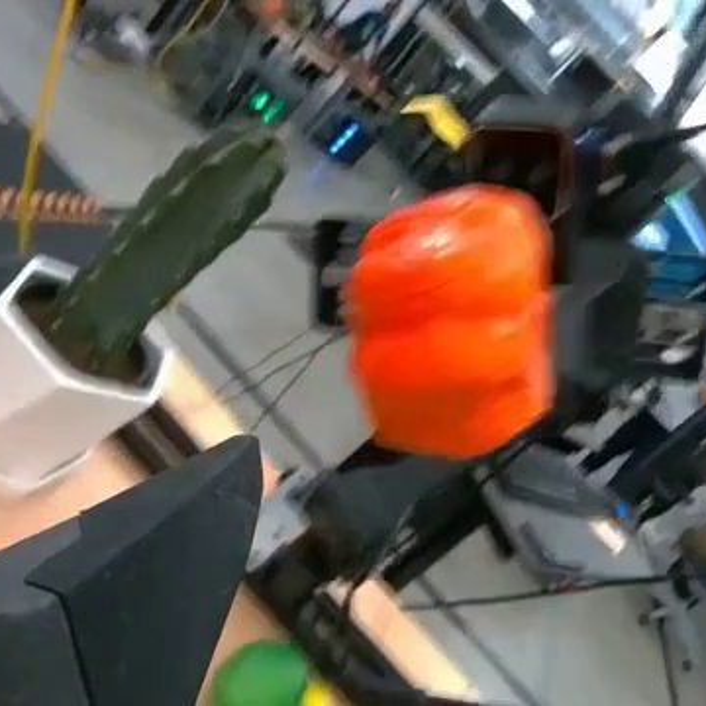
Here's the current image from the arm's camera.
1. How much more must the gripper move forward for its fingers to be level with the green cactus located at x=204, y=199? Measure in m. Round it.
0.33 metres.
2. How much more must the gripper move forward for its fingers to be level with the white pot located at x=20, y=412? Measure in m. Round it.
0.31 metres.
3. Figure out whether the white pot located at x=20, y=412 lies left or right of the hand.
Left.
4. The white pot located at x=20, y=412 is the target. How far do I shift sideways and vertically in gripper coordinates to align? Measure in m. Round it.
Left: 0.29 metres, down: 0.13 metres.
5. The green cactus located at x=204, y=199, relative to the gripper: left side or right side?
Left.
